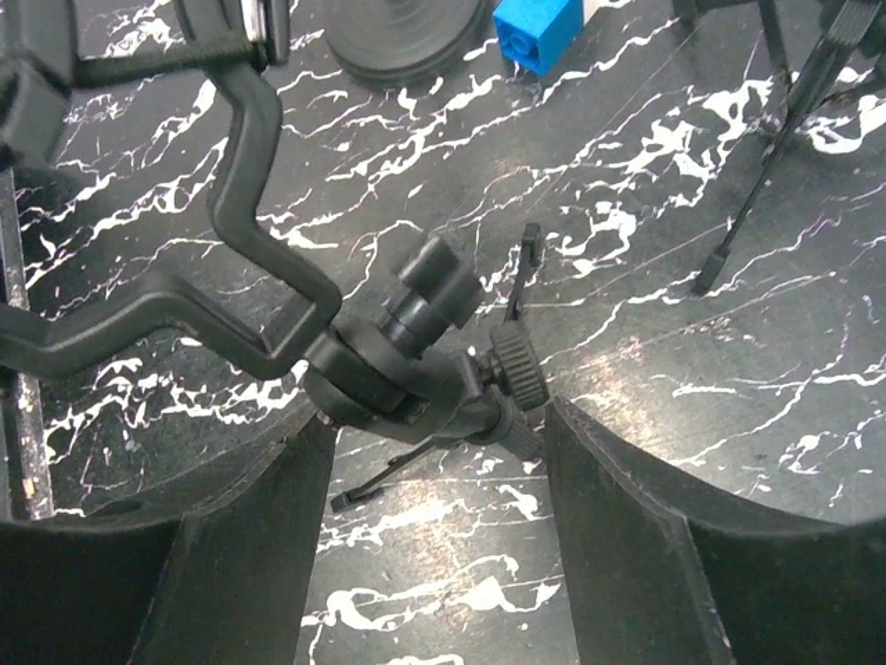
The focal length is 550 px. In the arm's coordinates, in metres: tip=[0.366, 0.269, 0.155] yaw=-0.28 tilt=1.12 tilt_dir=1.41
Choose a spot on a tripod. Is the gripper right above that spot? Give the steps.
Tripod: at (853, 24)
Spot straight below the gripper: (438, 410)
Error right in the picture ~ 0.139 m
Error up in the picture ~ 0.136 m
Picture right, in the arm's axes = (cos(yaw), sin(yaw)) = (cos(-0.28), sin(-0.28)) = (0.961, -0.276)
Picture up, in the arm's axes = (-sin(yaw), cos(yaw)) = (0.276, 0.961)
Move = error right * picture right + error up * picture up = 0.139 * (0.961, -0.276) + 0.136 * (0.276, 0.961) = (0.171, 0.092) m
Goal = tip + move = (0.366, 0.269) + (0.171, 0.092) = (0.537, 0.361) m
Length of the move = sqrt(0.171**2 + 0.092**2) = 0.194 m
Lined up (within 0.02 m)? 0.194 >= 0.02, so no
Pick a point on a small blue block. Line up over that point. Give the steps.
Small blue block: at (536, 28)
Spot straight below the gripper: (438, 410)
Error right in the picture ~ 0.027 m
Error up in the picture ~ 0.211 m
Picture right, in the arm's axes = (cos(yaw), sin(yaw)) = (cos(-0.28), sin(-0.28)) = (0.961, -0.276)
Picture up, in the arm's axes = (-sin(yaw), cos(yaw)) = (0.276, 0.961)
Move = error right * picture right + error up * picture up = 0.027 * (0.961, -0.276) + 0.211 * (0.276, 0.961) = (0.084, 0.195) m
Goal = tip + move = (0.366, 0.269) + (0.084, 0.195) = (0.450, 0.464) m
Length of the move = sqrt(0.084**2 + 0.195**2) = 0.212 m
Lined up before moving (within 0.02 m)? 0.212 >= 0.02, so no
